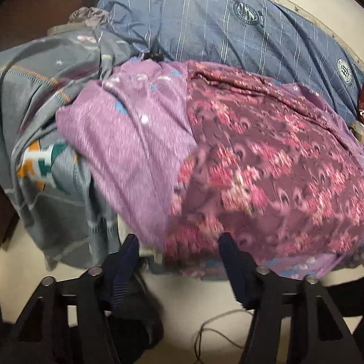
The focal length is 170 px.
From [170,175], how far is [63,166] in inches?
4.97

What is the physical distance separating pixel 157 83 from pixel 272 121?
0.754 ft

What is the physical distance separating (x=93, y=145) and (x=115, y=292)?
0.158 metres

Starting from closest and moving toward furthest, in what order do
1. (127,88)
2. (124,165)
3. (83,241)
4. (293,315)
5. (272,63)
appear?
1. (293,315)
2. (124,165)
3. (127,88)
4. (83,241)
5. (272,63)

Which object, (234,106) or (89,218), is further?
(234,106)

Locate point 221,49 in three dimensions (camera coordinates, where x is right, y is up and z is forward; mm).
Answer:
(138, 462, 481)

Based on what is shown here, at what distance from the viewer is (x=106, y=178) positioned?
0.560ft

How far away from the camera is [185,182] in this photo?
189 mm

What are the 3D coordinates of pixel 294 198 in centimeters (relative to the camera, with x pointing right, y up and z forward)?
(15.6, -2.0, 21.1)

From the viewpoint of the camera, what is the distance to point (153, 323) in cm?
36.2

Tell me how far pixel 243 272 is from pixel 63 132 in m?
0.226

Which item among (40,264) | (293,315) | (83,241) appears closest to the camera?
(293,315)

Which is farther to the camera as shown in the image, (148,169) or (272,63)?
(272,63)

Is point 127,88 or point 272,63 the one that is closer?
point 127,88

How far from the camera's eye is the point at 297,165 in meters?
0.238

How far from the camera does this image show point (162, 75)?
341 mm

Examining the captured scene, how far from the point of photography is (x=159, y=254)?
0.193 meters

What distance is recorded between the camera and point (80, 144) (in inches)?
6.83

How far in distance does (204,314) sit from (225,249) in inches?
18.23

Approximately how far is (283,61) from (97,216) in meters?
0.763

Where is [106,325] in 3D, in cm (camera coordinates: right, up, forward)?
(-2.6, -5.0, 4.3)

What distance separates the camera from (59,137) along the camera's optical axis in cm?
17.9

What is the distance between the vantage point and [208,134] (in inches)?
8.23
